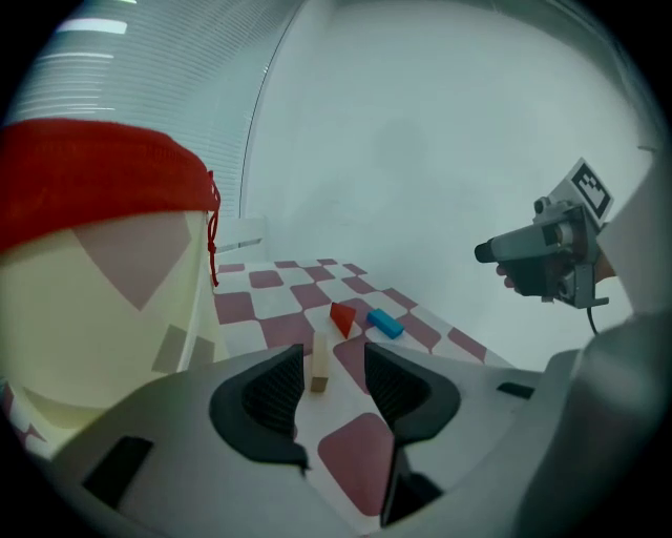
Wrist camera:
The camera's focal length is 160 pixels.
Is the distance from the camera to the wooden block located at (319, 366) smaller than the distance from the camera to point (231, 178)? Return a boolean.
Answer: true
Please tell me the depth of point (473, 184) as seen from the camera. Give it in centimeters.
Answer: 48.3
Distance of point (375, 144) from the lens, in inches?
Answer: 23.5
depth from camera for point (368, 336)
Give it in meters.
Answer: 0.235
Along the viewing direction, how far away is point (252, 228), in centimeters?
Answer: 66.7
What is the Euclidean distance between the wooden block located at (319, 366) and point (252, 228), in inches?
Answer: 27.5
